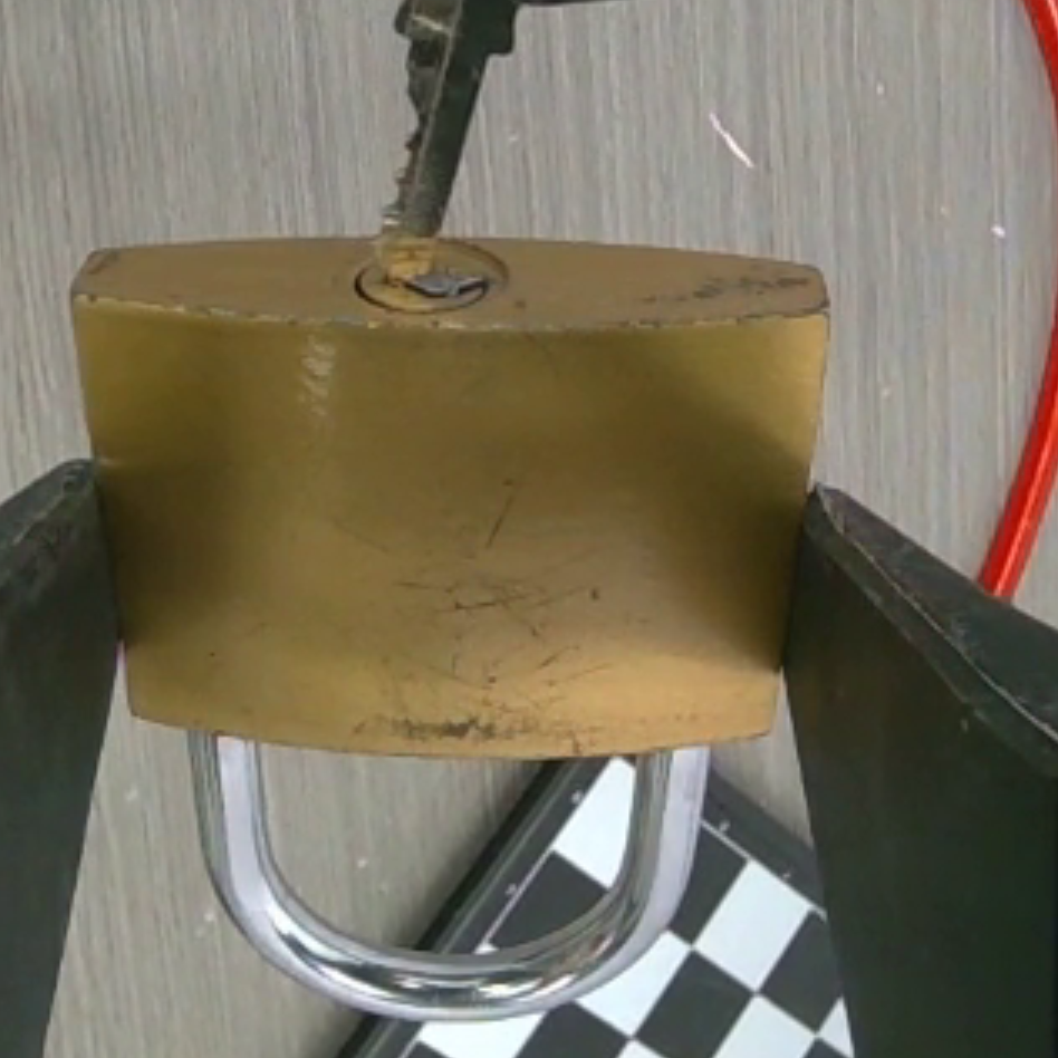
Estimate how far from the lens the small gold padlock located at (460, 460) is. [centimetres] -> That's 12.8 cm.
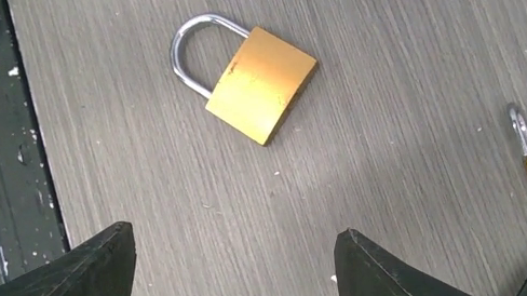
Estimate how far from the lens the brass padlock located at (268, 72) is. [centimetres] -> That's 30.7 cm.
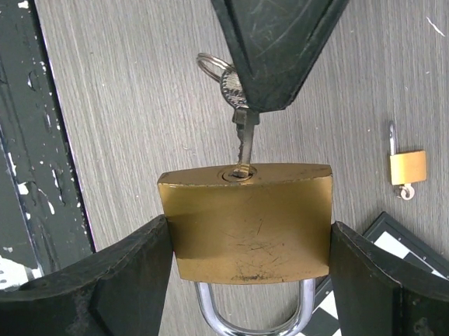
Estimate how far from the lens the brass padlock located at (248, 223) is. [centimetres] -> That's 13.1 cm.
